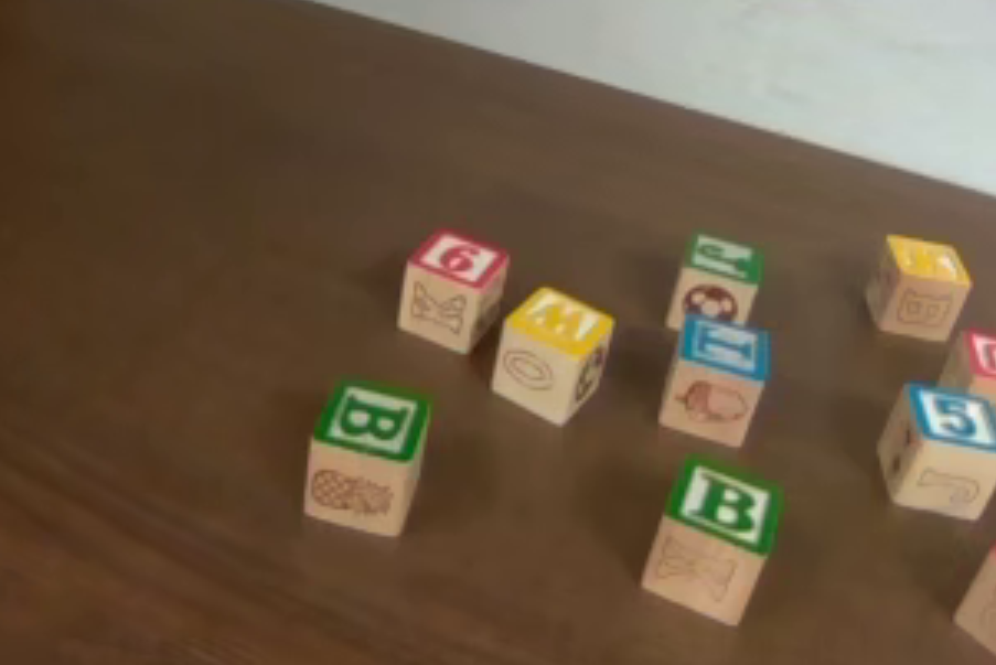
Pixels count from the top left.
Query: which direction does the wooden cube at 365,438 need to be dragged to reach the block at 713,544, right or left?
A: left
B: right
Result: B
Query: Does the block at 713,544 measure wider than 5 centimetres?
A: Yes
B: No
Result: B
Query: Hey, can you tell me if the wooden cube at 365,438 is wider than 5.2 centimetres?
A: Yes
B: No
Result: B
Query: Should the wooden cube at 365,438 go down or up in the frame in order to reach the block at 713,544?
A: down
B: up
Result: A
